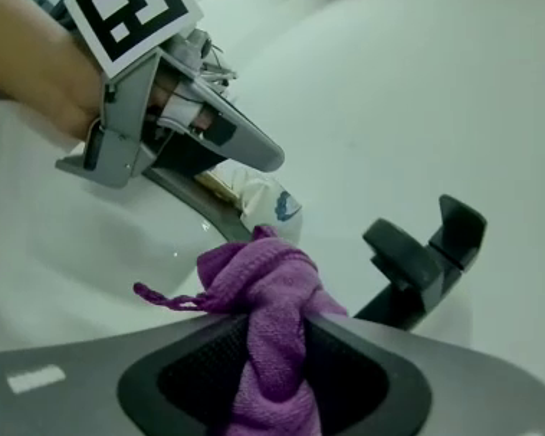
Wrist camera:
Depth of the spot at pixel (x=98, y=177) from the viewer? Answer in cm.
roughly 14.0 cm
Is the spot at pixel (x=409, y=26) nearer the camera than the spot at pixel (x=314, y=251), or is it the reverse?
the spot at pixel (x=314, y=251)
Where along the depth axis is the spot at pixel (x=233, y=295), counting from the camera? Answer in cm.
roughly 10.8 cm
What is the distance between the camera and the spot at pixel (x=305, y=327)? Answer in cm.
roughly 10.0 cm
Less than 110 cm from the camera: is that where the spot at pixel (x=368, y=69) is? Answer yes or no.
yes
Distance of the spot at pixel (x=212, y=235) from camera < 21 cm? Answer yes or no.
no
